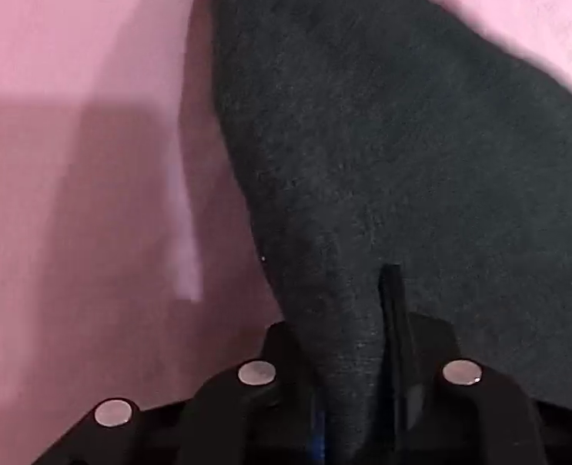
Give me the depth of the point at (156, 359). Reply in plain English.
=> Depth: 13.4 centimeters.
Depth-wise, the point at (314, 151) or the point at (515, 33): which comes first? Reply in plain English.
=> Should be the point at (314, 151).
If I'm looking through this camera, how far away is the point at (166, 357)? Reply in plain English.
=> I'd estimate 13.5 centimeters.
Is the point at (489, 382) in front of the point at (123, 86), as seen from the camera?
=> yes
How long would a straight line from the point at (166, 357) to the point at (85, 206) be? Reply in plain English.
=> It comes to 5.0 centimeters.
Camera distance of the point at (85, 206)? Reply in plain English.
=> Close to 13.2 centimeters.
